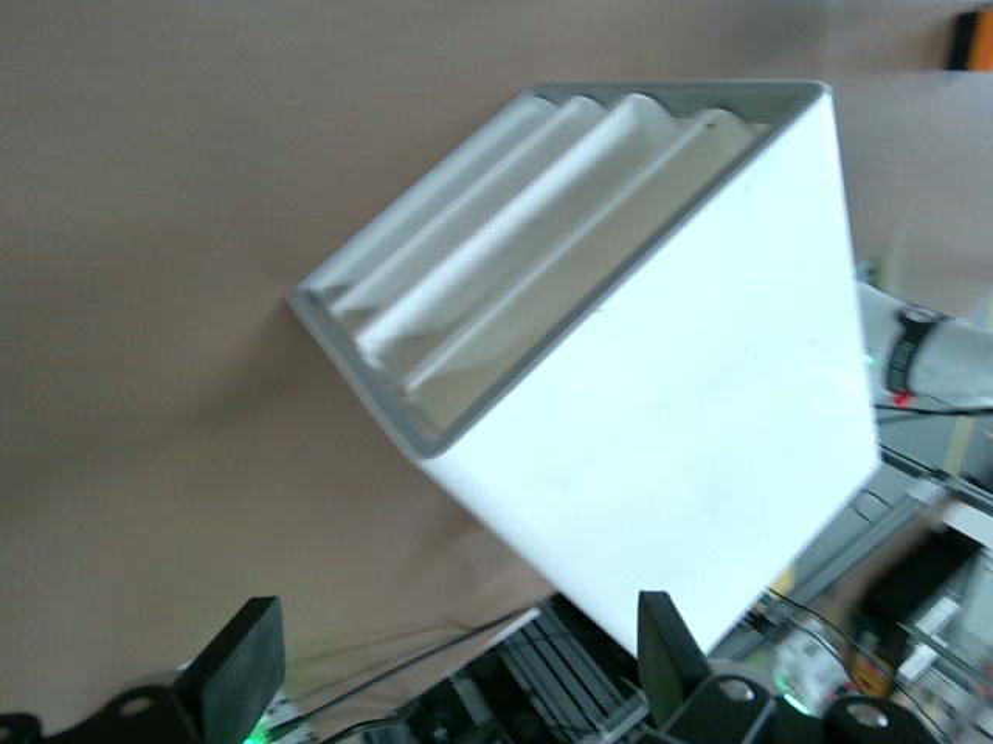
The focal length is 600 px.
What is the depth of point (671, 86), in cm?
39.4
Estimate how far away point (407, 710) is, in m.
0.756
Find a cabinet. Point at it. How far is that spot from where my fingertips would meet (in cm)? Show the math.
Where the fingertips would meet: pixel (463, 605), depth ≈ 16.4 cm
Cabinet: pixel (683, 403), depth ≈ 33.7 cm
Ahead = object depth - fingertip depth = 33.7 - 16.4 = 17.3 cm
Right of the fingertips ≈ 11.2 cm
Down from the fingertips ≈ -4.8 cm
Distance = √(ahead² + right² + down²) = √(17.3² + 11.2² + (-4.8)²) = 21.2 cm
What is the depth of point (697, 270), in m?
0.303
